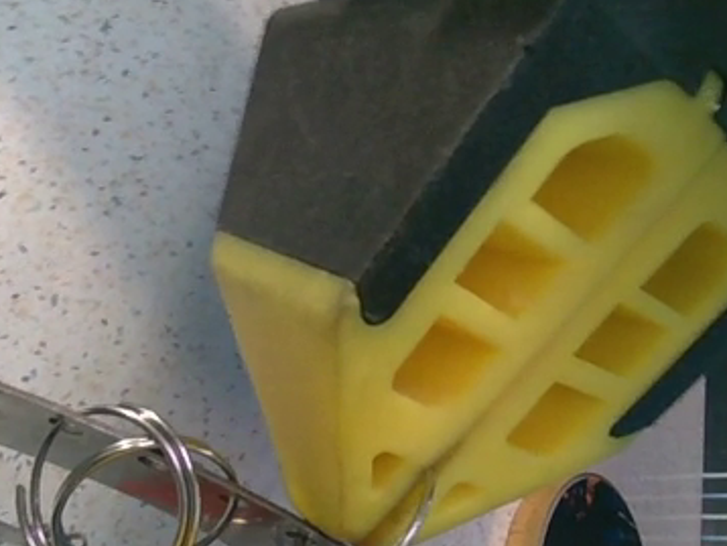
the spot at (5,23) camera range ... 10.6 inches.
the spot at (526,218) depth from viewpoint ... 3.1 inches.
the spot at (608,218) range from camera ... 3.3 inches.
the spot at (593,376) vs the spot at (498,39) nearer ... The spot at (498,39).
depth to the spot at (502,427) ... 3.7 inches.
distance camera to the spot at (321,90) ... 3.6 inches.
